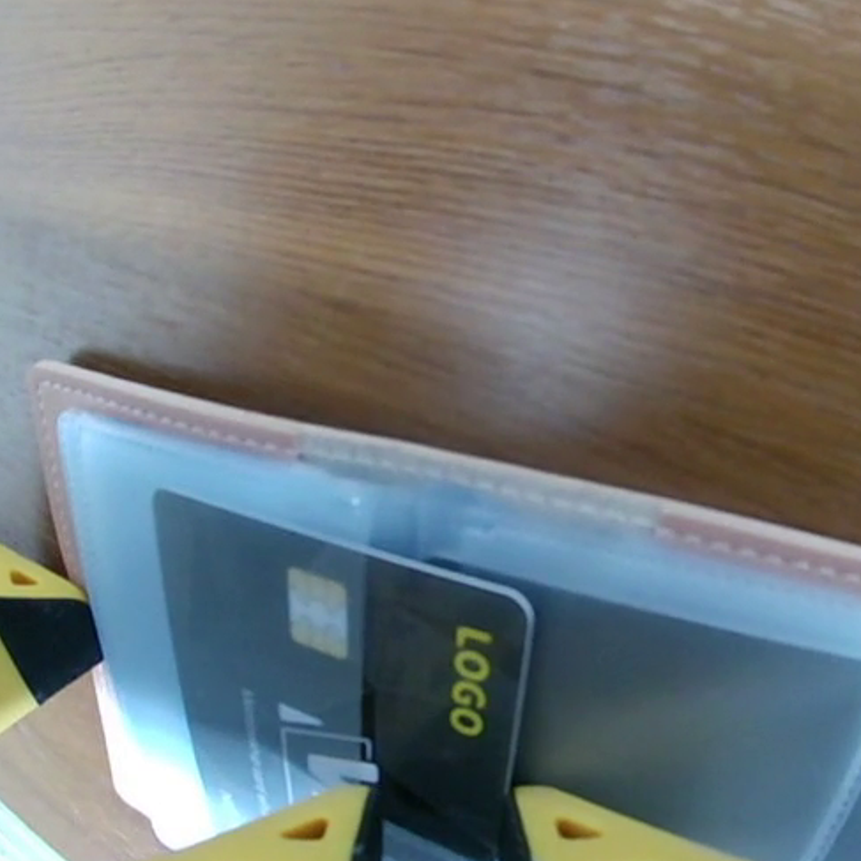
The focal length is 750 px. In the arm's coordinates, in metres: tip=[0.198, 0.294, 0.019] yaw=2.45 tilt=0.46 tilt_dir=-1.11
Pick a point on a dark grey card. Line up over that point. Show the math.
Dark grey card: pixel (303, 617)
Spot straight below the gripper: (485, 787)
Offset right in the picture ≈ -0.027 m
Offset up in the picture ≈ 0.020 m
Picture right, in the arm's axes = (cos(yaw), sin(yaw)) = (cos(2.45), sin(2.45)) = (-0.770, 0.638)
Picture up, in the arm's axes = (-sin(yaw), cos(yaw)) = (-0.638, -0.770)
Move = offset right · picture right + offset up · picture up = -0.027 · (-0.770, 0.638) + 0.020 · (-0.638, -0.770) = (0.008, -0.033) m
Goal = tip + move = (0.198, 0.294) + (0.008, -0.033) = (0.206, 0.261) m
Length of the move = √(0.008² + (-0.033)²) = 0.034 m
Already lined up (within 0.02 m)? 0.034 ≥ 0.02, so no
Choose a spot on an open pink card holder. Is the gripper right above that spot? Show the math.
Open pink card holder: pixel (830, 561)
Spot straight below the gripper: (485, 787)
Offset right in the picture ≈ 0.037 m
Offset up in the picture ≈ 0.038 m
Picture right, in the arm's axes = (cos(yaw), sin(yaw)) = (cos(2.45), sin(2.45)) = (-0.770, 0.638)
Picture up, in the arm's axes = (-sin(yaw), cos(yaw)) = (-0.638, -0.770)
Move = offset right · picture right + offset up · picture up = 0.037 · (-0.770, 0.638) + 0.038 · (-0.638, -0.770) = (-0.053, -0.006) m
Goal = tip + move = (0.198, 0.294) + (-0.053, -0.006) = (0.145, 0.288) m
Length of the move = √((-0.053)² + (-0.006)²) = 0.053 m
Lined up (within 0.02 m)? 0.053 ≥ 0.02, so no
